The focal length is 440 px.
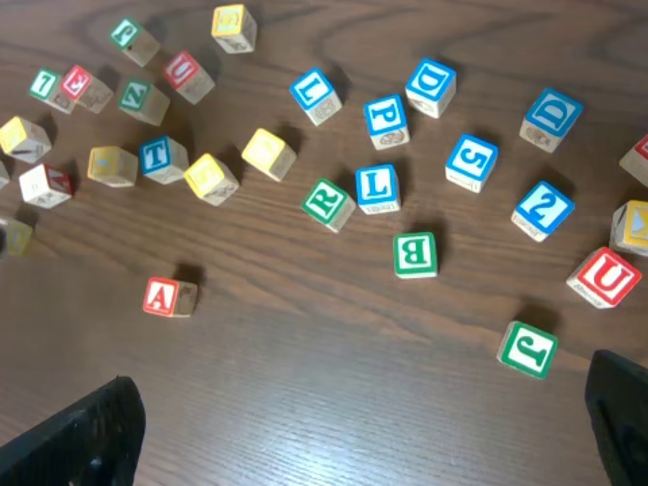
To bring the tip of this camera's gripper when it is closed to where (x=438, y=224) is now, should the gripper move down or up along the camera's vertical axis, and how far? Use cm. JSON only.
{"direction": "up", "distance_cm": 4.9}

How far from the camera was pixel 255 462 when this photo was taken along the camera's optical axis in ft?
1.17

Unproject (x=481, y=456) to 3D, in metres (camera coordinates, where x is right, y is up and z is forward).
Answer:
(0.114, -0.155, 0.311)

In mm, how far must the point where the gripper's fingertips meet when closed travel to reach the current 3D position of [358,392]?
264

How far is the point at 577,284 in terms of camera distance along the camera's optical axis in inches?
11.59

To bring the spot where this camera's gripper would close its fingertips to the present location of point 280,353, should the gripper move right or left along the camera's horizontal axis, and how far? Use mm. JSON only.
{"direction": "left", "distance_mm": 41}

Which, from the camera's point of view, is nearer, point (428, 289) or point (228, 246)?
point (428, 289)

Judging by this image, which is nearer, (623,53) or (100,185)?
(623,53)

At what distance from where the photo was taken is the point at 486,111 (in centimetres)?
35.4

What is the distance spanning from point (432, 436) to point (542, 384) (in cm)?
8.9

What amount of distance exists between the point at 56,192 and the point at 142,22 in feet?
0.66

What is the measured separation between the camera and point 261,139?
37.3 centimetres

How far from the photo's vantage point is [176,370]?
1.287 feet

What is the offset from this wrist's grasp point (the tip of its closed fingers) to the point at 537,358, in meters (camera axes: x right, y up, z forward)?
(0.138, -0.043, 0.189)

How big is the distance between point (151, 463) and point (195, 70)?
1.149ft

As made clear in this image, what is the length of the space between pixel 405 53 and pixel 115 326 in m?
0.36

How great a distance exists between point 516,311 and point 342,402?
152mm

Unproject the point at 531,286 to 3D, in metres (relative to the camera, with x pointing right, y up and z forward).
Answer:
(0.156, -0.033, 0.321)

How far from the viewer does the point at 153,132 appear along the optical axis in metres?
0.45

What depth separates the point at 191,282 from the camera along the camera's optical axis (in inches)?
15.48

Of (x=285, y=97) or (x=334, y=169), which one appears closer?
(x=334, y=169)

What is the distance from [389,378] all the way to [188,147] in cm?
28.4

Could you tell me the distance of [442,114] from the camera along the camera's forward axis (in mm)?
364

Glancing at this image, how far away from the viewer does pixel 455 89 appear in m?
0.36

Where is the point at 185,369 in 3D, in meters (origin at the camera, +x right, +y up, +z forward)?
(-0.120, -0.110, 0.390)
